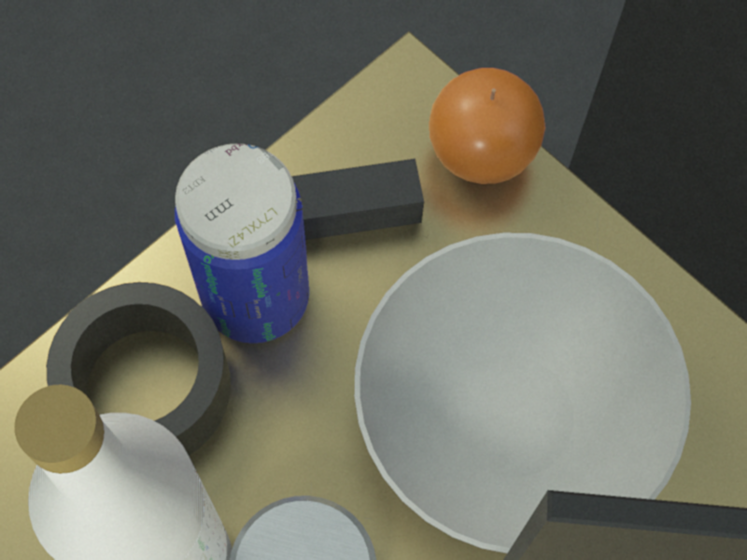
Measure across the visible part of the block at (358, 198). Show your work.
Actual size ≈ 4.2 cm
Edges: (354, 167), (363, 230)
Apparent size = √((363 - 354)² + (230 - 167)²) = 64 px
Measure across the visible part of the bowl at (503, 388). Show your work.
Actual size ≈ 19.4 cm
Edges: (364, 439), (671, 328)
Apparent size = √((671 - 364)² + (439 - 328)²) = 326 px
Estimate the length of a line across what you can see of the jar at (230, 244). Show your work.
Actual size ≈ 6.7 cm
Edges: (184, 249), (303, 237)
Apparent size = √((303 - 184)² + (249 - 237)²) = 120 px
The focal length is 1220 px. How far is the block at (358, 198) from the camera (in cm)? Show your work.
Depth = focal length · actual size / apparent size = 1220 · 4.2 / 64 = 80.1 cm
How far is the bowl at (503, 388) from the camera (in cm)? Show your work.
Depth = focal length · actual size / apparent size = 1220 · 19.4 / 326 = 72.6 cm
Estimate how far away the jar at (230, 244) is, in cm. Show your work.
Depth = focal length · actual size / apparent size = 1220 · 6.7 / 120 = 68.1 cm
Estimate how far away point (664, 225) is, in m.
1.512
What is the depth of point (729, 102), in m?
1.244
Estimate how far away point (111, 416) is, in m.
0.560
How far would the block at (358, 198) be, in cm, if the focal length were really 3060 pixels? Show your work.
Depth = focal length · actual size / apparent size = 3060 · 4.2 / 64 = 200.8 cm
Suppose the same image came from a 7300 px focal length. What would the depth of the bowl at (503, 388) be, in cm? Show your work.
Depth = focal length · actual size / apparent size = 7300 · 19.4 / 326 = 434.4 cm
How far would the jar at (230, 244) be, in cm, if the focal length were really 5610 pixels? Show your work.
Depth = focal length · actual size / apparent size = 5610 · 6.7 / 120 = 313.2 cm
